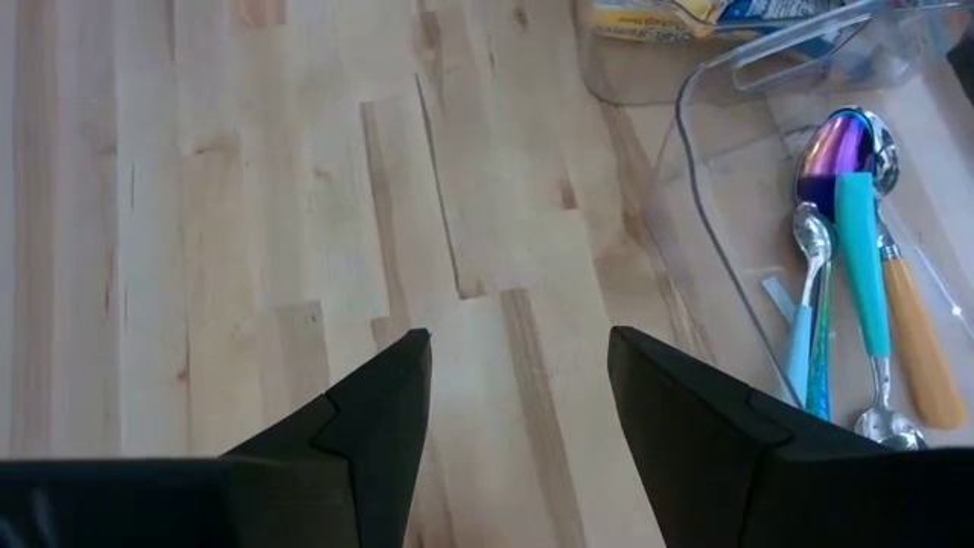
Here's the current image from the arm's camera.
Input: how far sideways is the spoon near <810, 229> from the tool tip
Use a full sentence.
Output: In the left-right direction, the spoon near <810, 229> is displaced from the claw by 187 mm to the right.
Input: distance camera the spoon near <810, 229>
Use a full sentence.
Output: The estimated depth of the spoon near <810, 229> from the camera is 298 mm.
